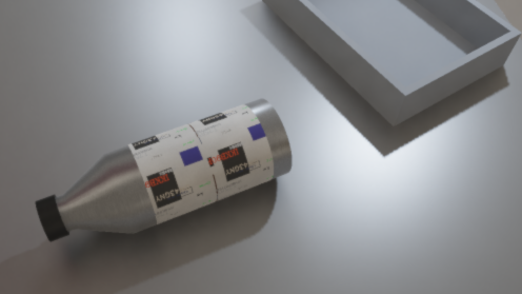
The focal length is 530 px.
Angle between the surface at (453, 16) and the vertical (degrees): 0°
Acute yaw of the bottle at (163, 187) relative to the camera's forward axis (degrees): 61°
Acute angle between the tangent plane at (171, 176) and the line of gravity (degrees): 54°
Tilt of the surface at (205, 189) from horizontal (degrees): 71°
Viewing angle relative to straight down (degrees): 37°
